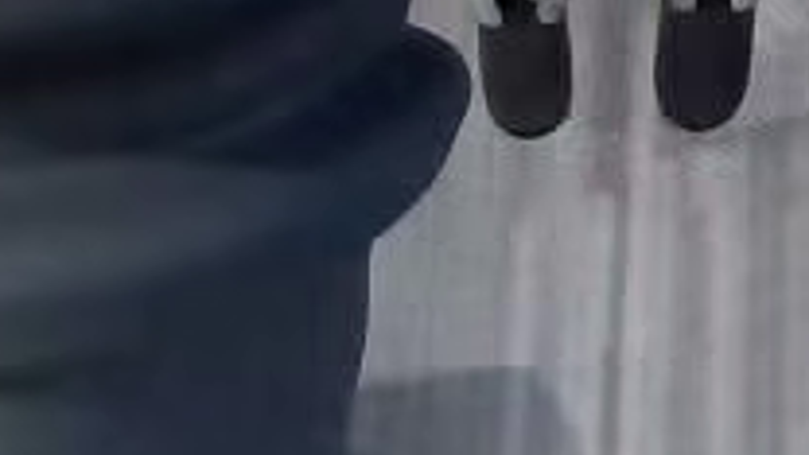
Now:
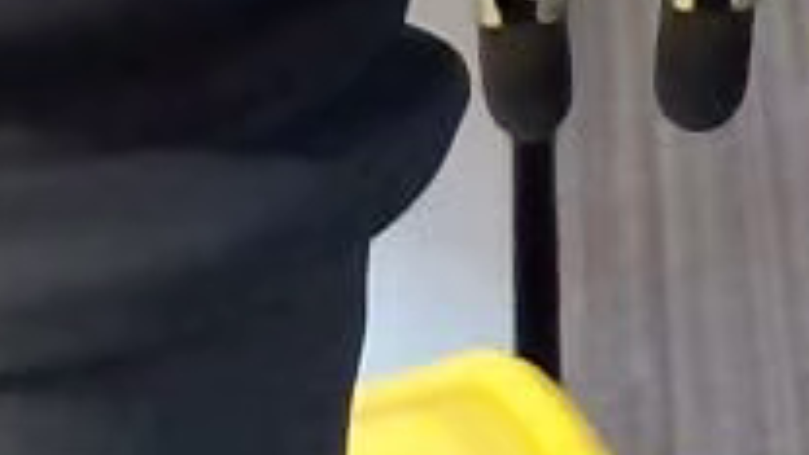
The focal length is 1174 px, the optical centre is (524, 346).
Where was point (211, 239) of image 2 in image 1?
on the gripper
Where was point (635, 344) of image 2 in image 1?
hidden
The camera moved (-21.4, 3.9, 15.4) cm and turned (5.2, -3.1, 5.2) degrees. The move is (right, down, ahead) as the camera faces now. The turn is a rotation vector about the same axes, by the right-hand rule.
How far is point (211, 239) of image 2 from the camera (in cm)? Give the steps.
Same point in image 1: it moves with the camera, so can't triangulate
Depth by eye ≈ 5.0 cm
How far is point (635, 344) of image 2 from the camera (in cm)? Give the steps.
Same point in image 1: hidden, so can't triangulate
Depth by eye ≈ 92.6 cm
